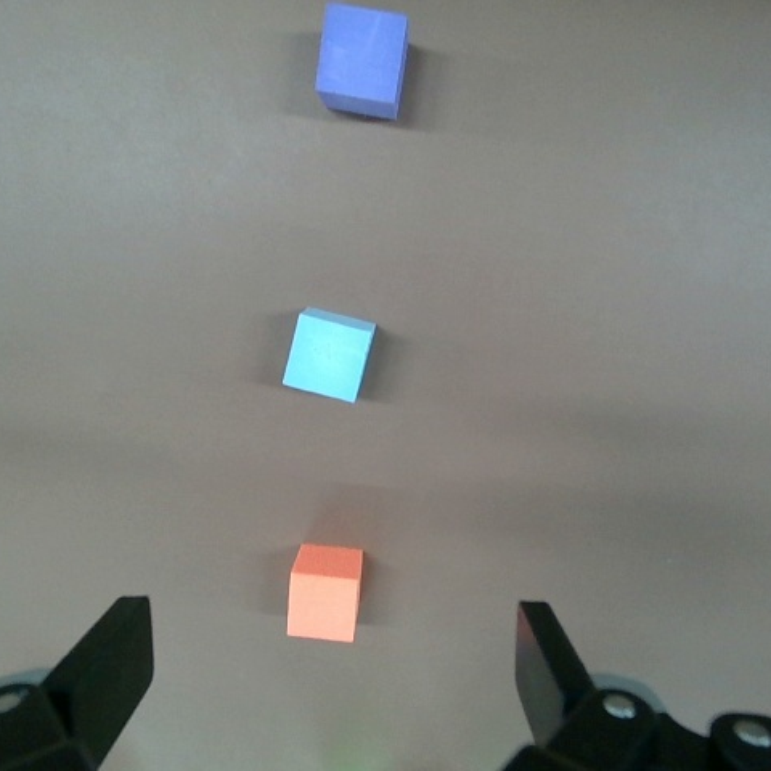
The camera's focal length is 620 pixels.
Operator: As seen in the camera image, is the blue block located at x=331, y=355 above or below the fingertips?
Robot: Above.
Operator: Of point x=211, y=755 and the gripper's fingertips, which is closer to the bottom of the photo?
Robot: Point x=211, y=755.
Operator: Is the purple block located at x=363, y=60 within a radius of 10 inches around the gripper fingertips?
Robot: No.
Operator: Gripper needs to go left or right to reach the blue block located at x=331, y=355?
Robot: Left.
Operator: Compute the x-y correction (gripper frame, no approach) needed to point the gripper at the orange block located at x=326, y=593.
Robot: Left: 1.3 inches, down: 6.5 inches.
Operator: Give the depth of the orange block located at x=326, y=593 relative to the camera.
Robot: 21.5 inches.
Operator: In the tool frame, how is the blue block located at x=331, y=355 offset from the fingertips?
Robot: Left: 1.0 inches, up: 1.8 inches, forward: 13.5 inches.
